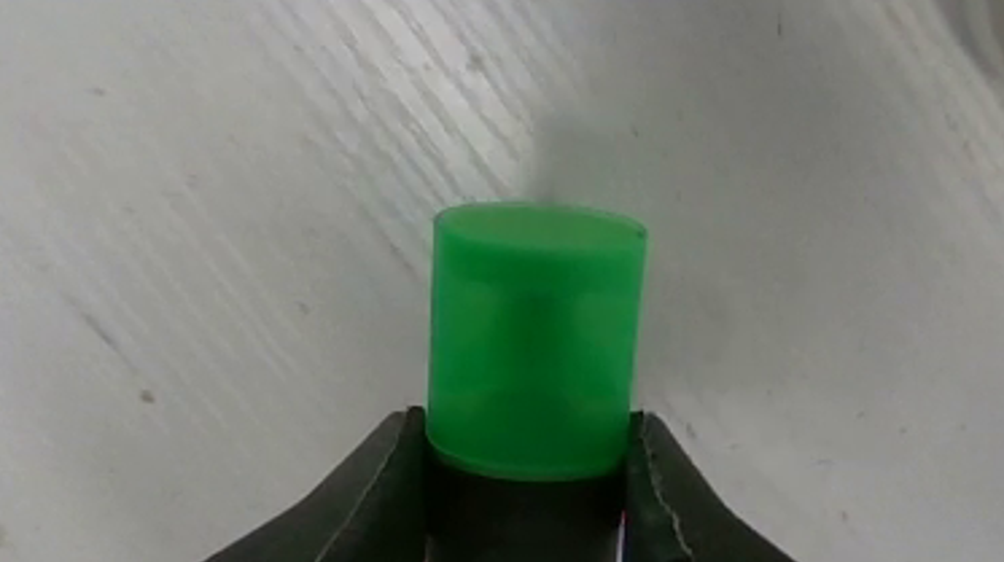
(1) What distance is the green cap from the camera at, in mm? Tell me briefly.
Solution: Roughly 123 millimetres from the viewpoint.
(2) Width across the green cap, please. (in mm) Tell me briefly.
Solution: Around 25 millimetres across.
